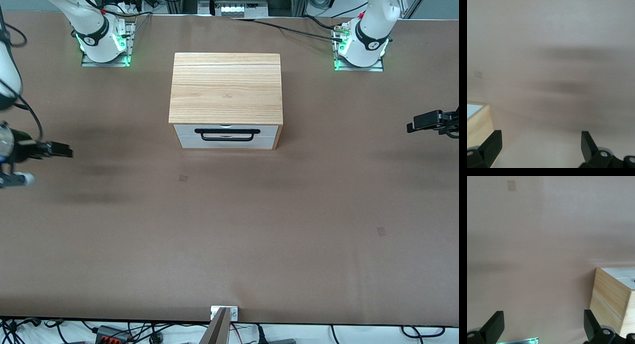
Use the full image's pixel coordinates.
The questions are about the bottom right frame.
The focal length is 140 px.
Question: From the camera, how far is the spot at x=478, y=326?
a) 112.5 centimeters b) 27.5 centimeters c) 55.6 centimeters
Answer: c

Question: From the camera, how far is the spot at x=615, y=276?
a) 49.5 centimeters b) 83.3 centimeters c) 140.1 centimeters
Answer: a

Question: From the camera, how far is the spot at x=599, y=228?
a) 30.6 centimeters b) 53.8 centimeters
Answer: b

